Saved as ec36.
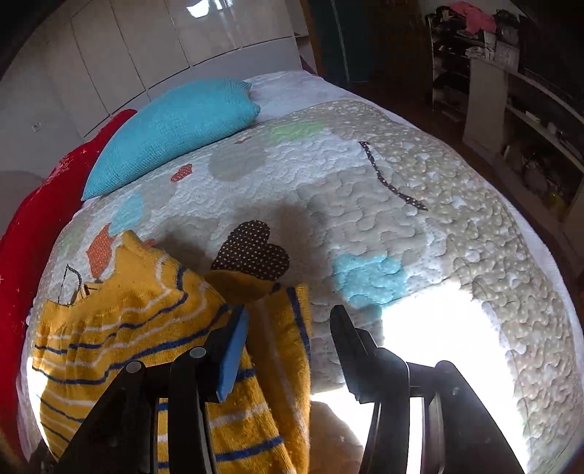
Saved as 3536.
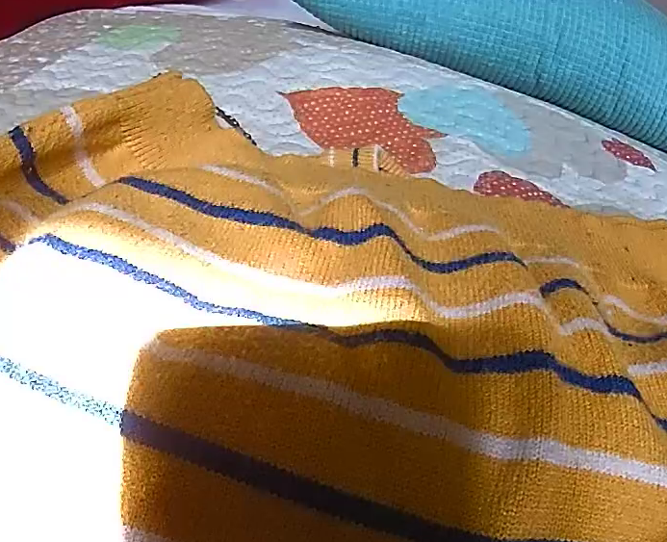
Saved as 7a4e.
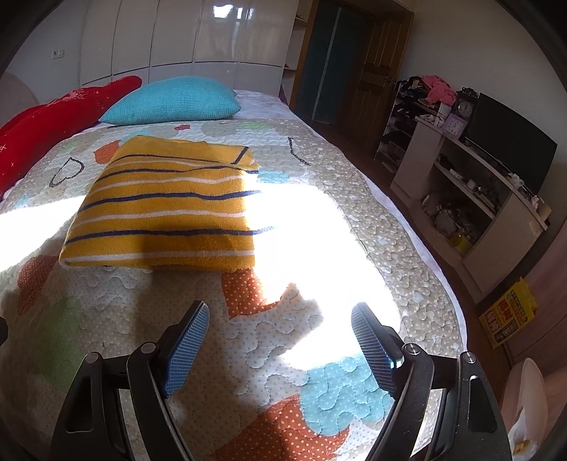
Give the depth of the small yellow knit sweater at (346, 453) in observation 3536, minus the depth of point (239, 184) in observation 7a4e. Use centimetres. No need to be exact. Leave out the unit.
-10
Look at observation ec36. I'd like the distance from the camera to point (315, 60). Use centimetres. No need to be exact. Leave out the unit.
180
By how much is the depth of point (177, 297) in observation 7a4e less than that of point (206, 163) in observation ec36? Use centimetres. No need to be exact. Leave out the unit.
14
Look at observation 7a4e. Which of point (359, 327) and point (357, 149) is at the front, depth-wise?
point (359, 327)
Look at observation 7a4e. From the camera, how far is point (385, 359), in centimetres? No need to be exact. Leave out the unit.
7
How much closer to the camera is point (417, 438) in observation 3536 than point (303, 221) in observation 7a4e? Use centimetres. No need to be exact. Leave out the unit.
16
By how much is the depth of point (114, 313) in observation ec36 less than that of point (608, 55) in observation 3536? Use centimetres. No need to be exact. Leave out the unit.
27
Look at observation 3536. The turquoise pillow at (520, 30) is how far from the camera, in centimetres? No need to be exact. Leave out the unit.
44
